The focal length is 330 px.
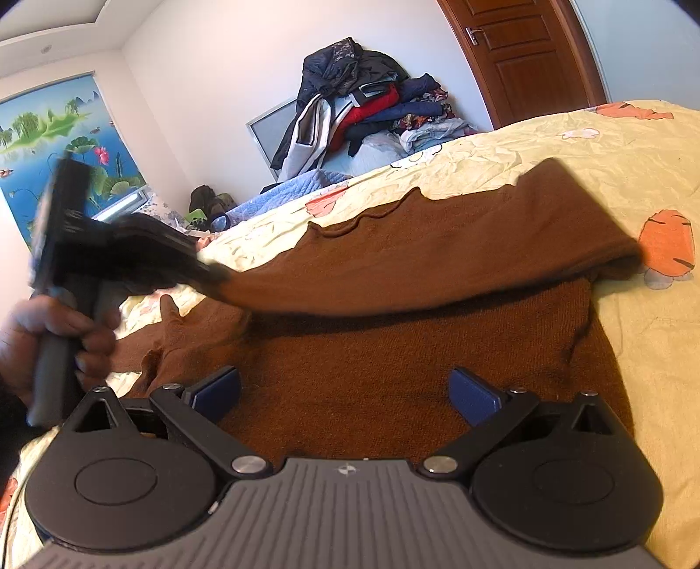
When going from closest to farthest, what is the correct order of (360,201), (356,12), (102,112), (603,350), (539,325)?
(603,350) → (539,325) → (360,201) → (356,12) → (102,112)

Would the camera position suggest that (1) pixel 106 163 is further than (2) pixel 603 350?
Yes

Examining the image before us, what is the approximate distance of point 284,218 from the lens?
60.3 cm

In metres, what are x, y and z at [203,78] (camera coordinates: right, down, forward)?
(-1.225, -1.837, 2.152)

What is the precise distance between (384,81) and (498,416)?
6.273 ft

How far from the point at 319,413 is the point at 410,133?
1873mm

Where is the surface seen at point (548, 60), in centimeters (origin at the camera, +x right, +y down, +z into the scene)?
(139.9, -161.1, 148.7)

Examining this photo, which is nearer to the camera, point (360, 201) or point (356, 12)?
point (360, 201)

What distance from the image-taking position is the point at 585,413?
7.0 cm

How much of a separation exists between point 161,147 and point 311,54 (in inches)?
65.19

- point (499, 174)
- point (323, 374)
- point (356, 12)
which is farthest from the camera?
point (356, 12)

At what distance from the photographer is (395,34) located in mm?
1691

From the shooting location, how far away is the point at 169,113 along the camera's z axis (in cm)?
238.1

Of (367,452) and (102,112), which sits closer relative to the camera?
(367,452)

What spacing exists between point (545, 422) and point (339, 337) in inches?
5.85

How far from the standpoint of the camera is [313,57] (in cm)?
174.7

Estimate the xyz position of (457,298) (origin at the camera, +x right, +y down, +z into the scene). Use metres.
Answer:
(0.063, 0.003, 0.179)

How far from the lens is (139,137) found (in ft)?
7.45

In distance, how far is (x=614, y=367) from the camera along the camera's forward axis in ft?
0.33

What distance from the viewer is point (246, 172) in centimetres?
263.3

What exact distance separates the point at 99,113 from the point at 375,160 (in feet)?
7.95

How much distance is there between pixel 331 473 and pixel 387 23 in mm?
2477

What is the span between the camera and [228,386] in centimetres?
11.4
